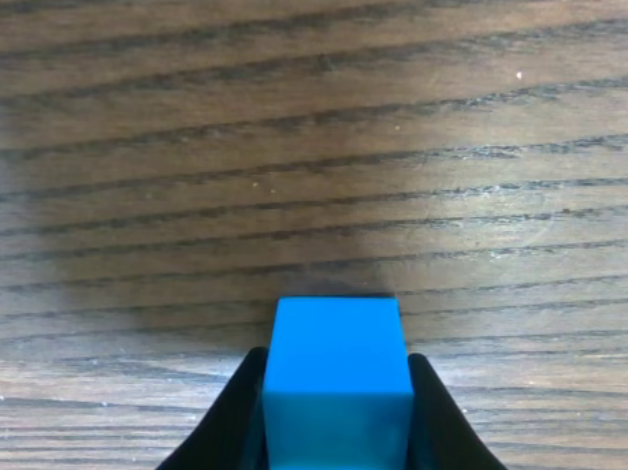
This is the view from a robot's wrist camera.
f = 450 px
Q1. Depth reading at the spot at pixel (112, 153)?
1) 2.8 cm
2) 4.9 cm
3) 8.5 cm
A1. 3

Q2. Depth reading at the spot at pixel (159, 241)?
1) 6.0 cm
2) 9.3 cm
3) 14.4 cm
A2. 2

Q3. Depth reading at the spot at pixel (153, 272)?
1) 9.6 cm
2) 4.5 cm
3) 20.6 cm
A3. 1

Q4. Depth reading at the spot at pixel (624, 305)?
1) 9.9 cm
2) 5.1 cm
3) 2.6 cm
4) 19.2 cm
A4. 1

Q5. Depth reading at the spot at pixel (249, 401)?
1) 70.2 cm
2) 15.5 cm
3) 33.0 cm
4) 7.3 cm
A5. 4

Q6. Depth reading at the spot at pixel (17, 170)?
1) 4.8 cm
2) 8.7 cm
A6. 2

